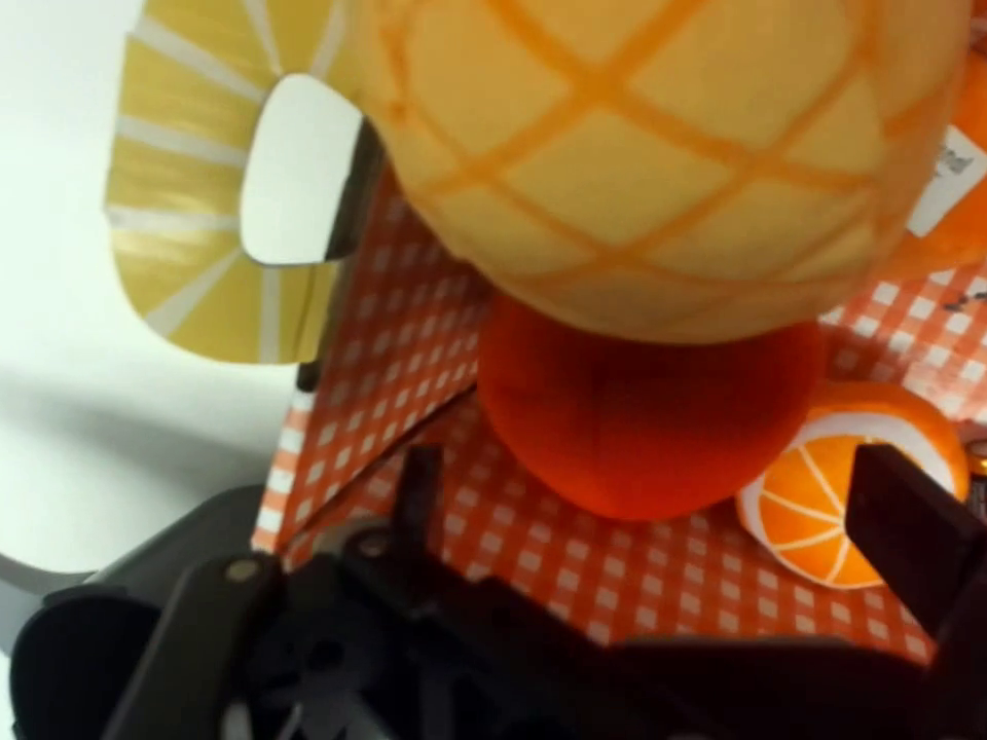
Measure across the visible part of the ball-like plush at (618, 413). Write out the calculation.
Real span ≈ 7.1 cm
Endpoints: (482, 403), (798, 428)
Span in pixels = √((798 − 482)² + (428 − 403)²) = 317 px
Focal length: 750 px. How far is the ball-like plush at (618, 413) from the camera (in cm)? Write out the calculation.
Depth = focal length × real span / span in pixels = 750 × 7.1 / 317 = 16.8 cm
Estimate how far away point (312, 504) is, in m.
0.175
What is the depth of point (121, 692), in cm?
26.6
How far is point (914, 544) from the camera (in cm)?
13.4
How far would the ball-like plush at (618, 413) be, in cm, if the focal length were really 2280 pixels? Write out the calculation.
Depth = focal length × real span / span in pixels = 2280 × 7.1 / 317 = 51.1 cm
